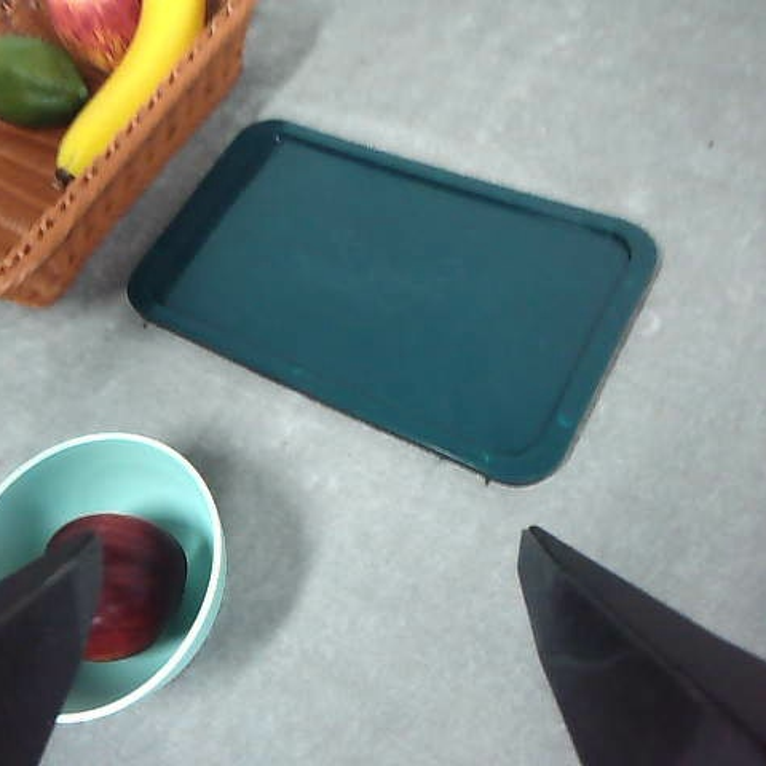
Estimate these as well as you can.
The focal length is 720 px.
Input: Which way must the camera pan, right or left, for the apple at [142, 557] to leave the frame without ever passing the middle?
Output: right
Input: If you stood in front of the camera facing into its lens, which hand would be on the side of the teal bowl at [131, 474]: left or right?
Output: right
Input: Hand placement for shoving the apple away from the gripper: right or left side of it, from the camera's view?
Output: right
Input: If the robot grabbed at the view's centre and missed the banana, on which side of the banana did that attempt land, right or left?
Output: right
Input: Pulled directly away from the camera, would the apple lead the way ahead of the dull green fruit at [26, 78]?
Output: no
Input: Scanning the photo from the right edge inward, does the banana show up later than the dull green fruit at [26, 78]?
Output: no
